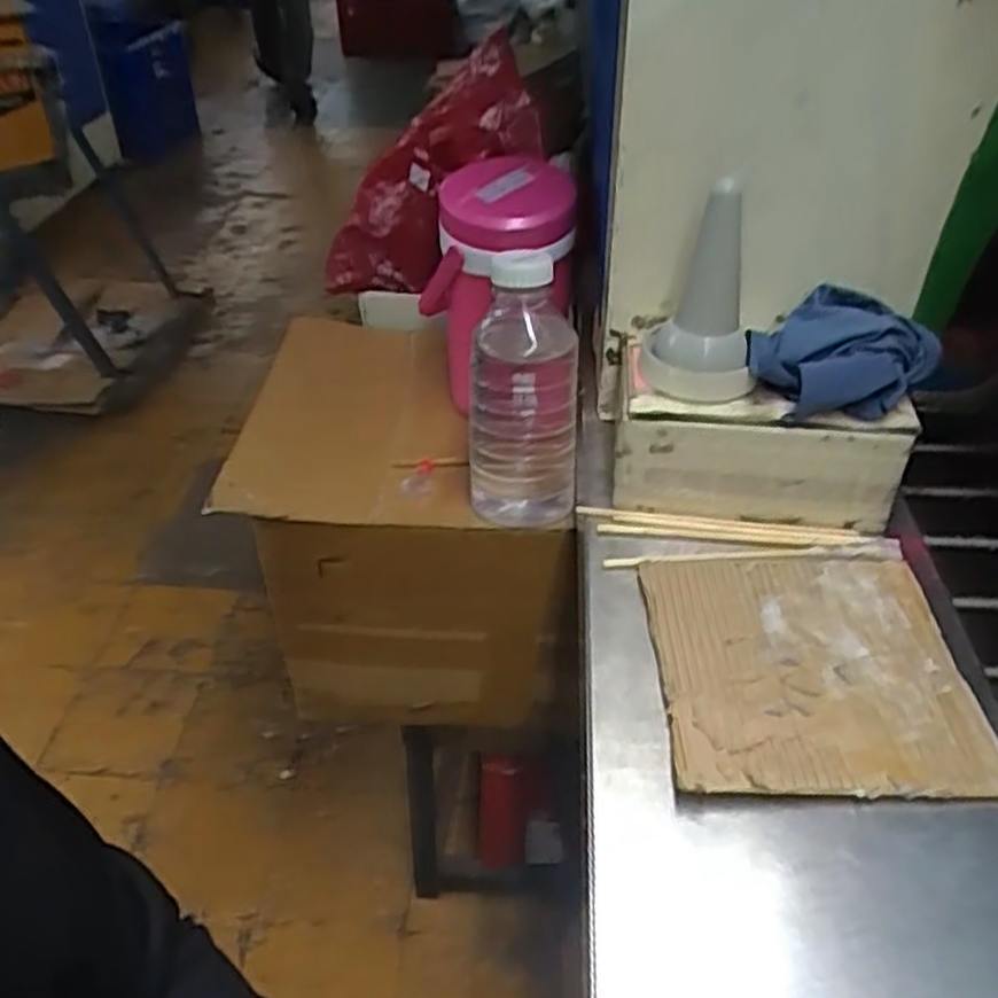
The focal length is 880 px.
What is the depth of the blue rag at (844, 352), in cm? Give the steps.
Opposite edges: (746, 351), (942, 351)
Actual span: about 13.2 cm
Span in pixels = 942 - 746 = 196 px
Distance = focal length * actual span / span in pixels = 880 * 13.2 / 196 = 59.3 cm
